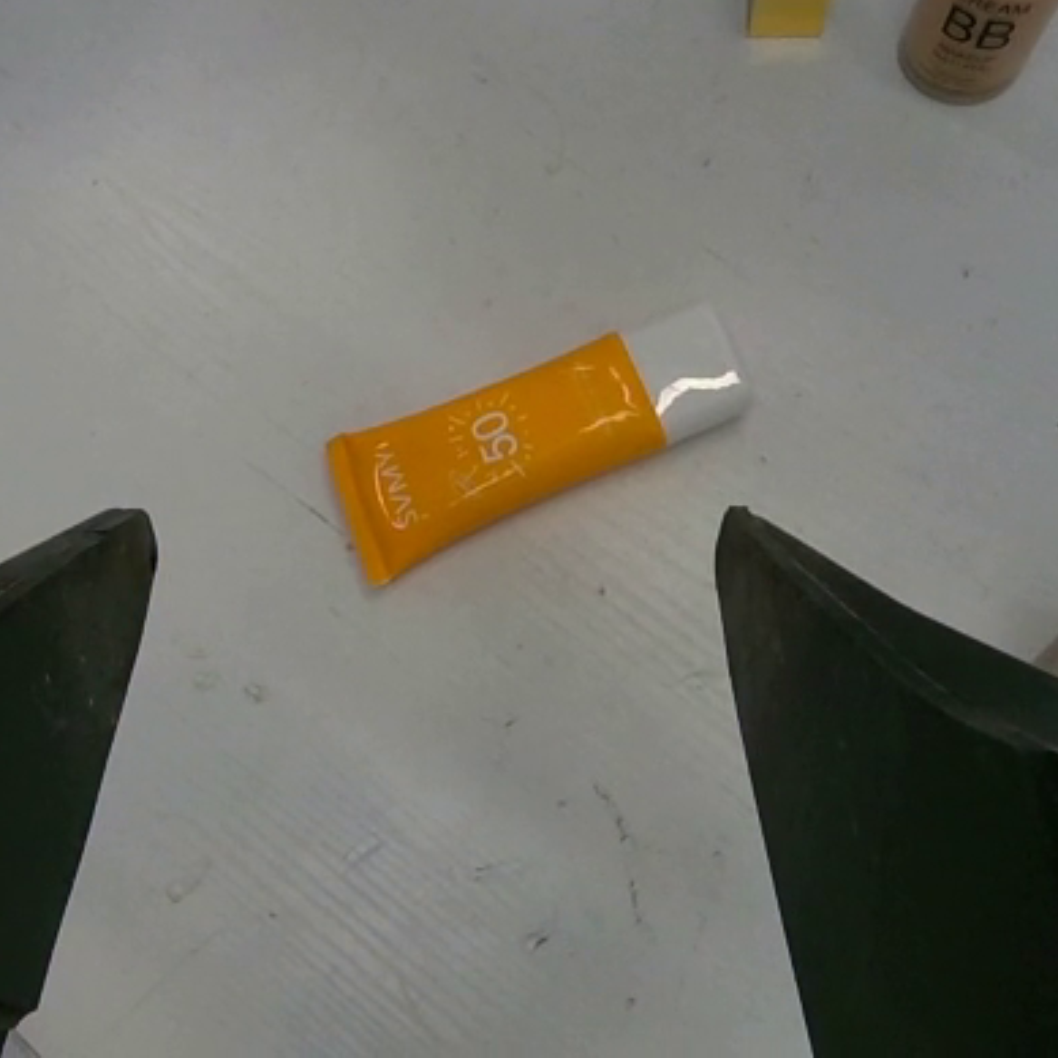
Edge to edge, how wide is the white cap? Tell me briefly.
The span of the white cap from edge to edge is 1.0 inches.
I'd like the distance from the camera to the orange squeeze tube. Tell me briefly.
The orange squeeze tube has a depth from the camera of 11.6 inches.
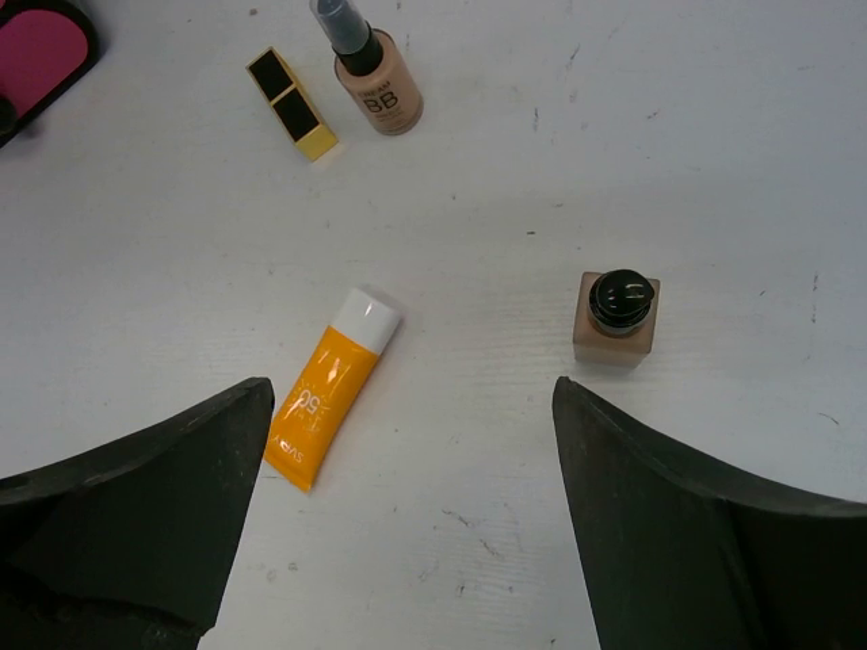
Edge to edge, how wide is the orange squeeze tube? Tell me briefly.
The span of the orange squeeze tube from edge to edge is 1.3 inches.
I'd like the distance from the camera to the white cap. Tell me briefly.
The white cap has a depth from the camera of 11.7 inches.
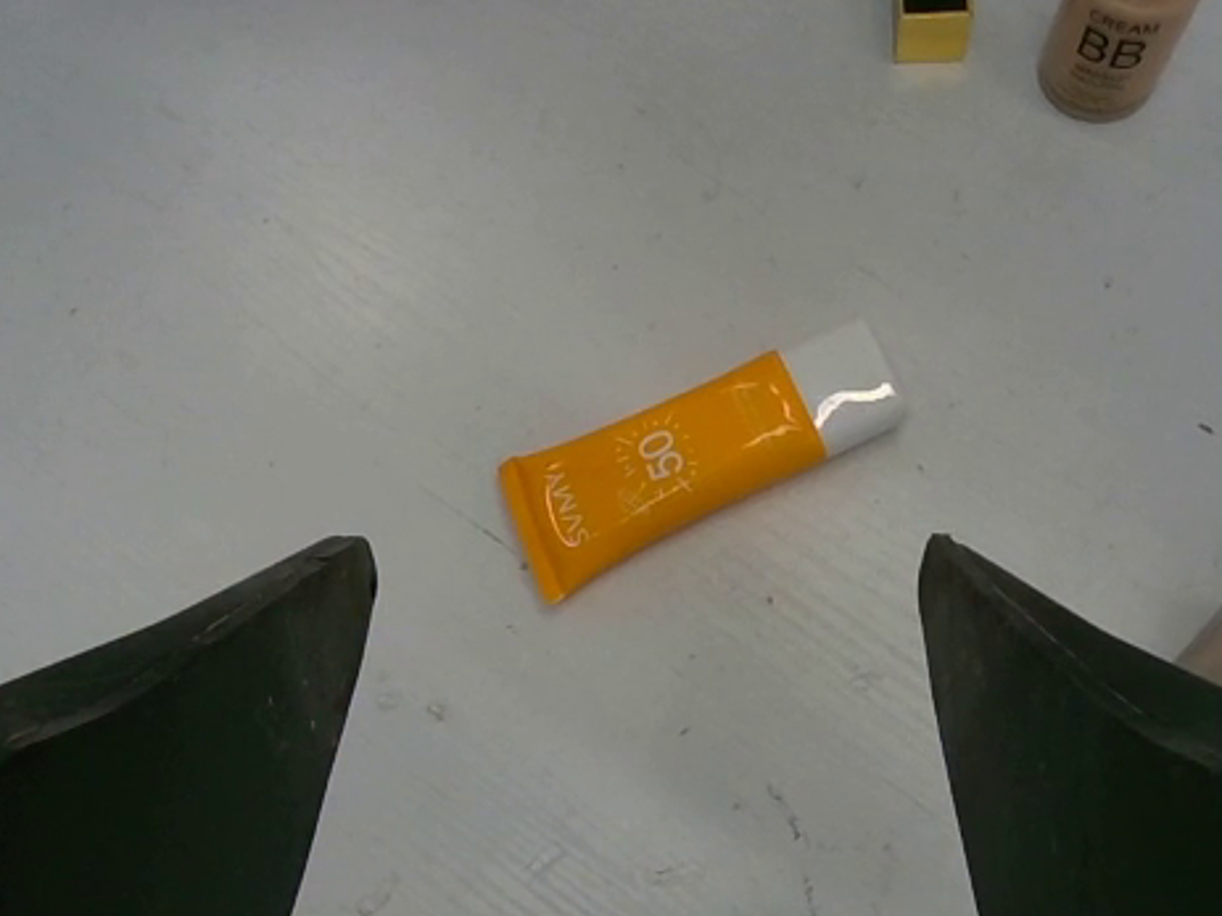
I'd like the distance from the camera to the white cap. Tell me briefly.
The white cap has a depth from the camera of 11.5 inches.
